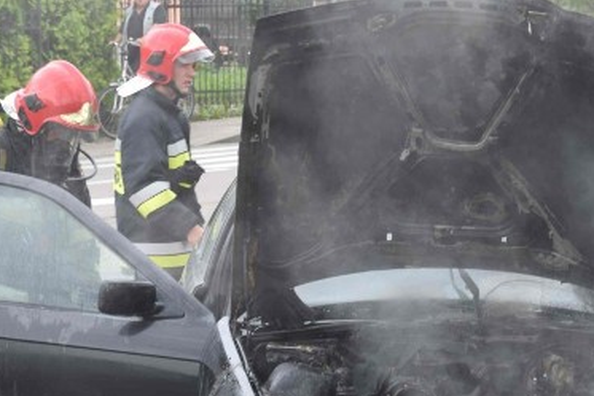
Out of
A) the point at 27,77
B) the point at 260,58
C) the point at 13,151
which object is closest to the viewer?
the point at 260,58

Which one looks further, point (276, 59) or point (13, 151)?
point (13, 151)

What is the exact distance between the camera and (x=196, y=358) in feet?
22.0

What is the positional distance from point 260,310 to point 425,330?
1.83 ft

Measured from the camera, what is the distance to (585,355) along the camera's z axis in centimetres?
650

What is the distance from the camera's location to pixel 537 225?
22.0ft

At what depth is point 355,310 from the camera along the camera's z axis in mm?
6704

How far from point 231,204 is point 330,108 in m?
1.13

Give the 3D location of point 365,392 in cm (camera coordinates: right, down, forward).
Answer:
(22, 63, 644)

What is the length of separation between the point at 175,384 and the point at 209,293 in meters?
0.56

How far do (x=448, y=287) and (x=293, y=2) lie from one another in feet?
90.0

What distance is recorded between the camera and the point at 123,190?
839 centimetres

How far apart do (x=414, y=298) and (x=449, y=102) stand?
2.30 feet

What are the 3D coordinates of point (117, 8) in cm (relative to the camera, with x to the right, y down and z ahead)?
(-264, -278, 2908)

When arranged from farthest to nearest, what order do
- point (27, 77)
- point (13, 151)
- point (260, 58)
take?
point (27, 77) > point (13, 151) > point (260, 58)

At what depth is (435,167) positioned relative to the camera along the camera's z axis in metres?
6.58

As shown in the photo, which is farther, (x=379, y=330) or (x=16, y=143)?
(x=16, y=143)

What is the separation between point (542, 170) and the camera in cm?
658

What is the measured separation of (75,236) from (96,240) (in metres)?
0.08

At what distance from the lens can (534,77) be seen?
6.39 m

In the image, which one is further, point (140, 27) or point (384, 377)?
point (140, 27)

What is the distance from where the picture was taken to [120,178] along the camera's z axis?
8.42 m

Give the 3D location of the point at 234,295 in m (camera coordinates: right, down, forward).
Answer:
(-0.21, 0.33, 6.67)
